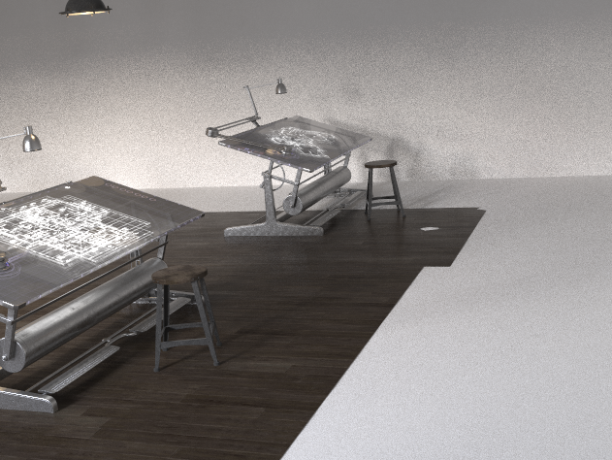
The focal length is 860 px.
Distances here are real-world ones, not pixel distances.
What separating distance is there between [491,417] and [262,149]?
4.34 m

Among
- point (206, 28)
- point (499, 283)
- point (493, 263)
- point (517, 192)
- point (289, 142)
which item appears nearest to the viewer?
point (499, 283)

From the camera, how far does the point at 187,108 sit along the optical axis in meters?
10.8

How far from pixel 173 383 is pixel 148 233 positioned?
1.14 meters

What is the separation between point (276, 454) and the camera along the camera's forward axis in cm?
376

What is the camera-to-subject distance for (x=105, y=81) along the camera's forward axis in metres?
11.1

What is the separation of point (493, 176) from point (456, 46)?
1.52 meters

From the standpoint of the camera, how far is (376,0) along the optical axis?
971 cm

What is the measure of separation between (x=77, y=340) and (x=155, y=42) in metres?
6.09

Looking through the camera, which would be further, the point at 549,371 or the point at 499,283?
the point at 499,283

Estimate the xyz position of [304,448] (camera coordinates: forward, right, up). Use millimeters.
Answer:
(3797, -8, -959)

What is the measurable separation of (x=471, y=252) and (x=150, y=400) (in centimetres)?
315

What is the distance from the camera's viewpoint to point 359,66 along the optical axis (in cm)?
996

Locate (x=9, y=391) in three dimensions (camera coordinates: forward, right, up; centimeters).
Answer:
(450, -154, -84)

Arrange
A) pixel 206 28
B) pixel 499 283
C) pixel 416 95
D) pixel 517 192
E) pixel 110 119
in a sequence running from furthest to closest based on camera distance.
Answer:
1. pixel 110 119
2. pixel 206 28
3. pixel 416 95
4. pixel 517 192
5. pixel 499 283

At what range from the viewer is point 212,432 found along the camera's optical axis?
403 cm

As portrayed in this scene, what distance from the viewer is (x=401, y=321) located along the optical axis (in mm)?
5301

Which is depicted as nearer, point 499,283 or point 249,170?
point 499,283

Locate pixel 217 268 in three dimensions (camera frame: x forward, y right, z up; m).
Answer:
(6.95, -0.71, -0.31)

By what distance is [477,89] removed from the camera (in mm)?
9574

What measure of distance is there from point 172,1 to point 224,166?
213 centimetres

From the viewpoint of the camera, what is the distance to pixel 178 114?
10.9m

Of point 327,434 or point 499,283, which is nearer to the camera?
point 327,434
